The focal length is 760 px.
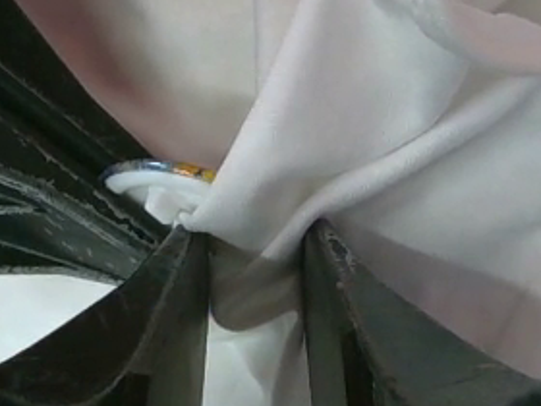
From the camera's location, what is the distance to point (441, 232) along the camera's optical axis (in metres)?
0.139

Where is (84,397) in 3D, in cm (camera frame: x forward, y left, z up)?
(6.5, 1.6, -1.6)

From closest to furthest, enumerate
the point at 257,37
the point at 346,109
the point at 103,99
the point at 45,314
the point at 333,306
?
the point at 333,306
the point at 346,109
the point at 257,37
the point at 103,99
the point at 45,314

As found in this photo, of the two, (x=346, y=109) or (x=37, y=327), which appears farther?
(x=37, y=327)

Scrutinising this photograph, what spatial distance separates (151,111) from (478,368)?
0.109 meters

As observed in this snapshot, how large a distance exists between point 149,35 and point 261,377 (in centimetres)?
7.7

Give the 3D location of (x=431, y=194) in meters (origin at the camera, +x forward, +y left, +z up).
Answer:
(0.137, -0.029, 0.002)

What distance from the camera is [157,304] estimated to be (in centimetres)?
9.8

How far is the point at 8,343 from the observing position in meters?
0.206

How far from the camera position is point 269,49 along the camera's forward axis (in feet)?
0.490

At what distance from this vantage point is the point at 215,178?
13.6cm

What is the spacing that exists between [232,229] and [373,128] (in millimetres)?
32

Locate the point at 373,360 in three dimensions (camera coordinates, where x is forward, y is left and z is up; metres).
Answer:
(0.080, -0.011, -0.016)

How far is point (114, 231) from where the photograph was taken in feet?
0.479

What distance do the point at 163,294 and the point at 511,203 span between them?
0.065 m

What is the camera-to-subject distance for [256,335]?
160mm

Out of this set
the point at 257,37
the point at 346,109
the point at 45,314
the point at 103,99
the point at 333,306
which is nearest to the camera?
the point at 333,306

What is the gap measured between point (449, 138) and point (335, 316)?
4.5cm

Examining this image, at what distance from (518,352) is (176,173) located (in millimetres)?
70

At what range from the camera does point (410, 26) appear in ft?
0.401

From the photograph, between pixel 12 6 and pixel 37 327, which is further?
pixel 37 327

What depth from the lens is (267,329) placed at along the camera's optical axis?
15.9cm

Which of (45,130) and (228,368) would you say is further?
(228,368)
